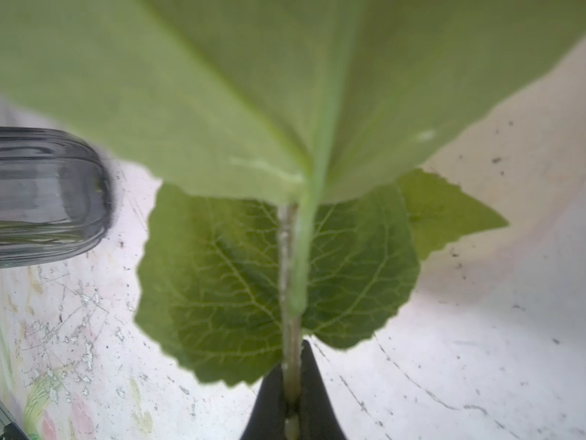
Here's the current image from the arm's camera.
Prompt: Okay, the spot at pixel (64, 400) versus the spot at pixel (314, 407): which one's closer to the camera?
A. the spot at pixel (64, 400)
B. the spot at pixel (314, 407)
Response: B. the spot at pixel (314, 407)

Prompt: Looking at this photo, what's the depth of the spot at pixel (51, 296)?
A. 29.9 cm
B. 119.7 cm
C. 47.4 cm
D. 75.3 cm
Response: A. 29.9 cm

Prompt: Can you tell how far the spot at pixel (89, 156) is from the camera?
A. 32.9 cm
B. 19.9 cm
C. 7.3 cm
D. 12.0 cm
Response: B. 19.9 cm

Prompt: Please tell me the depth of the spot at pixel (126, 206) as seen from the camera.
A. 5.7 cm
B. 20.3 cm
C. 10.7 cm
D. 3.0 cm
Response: B. 20.3 cm

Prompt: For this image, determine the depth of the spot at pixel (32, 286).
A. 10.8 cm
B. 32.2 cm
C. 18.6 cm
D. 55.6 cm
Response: B. 32.2 cm

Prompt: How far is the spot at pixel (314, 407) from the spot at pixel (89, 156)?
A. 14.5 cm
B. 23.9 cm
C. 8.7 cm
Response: B. 23.9 cm

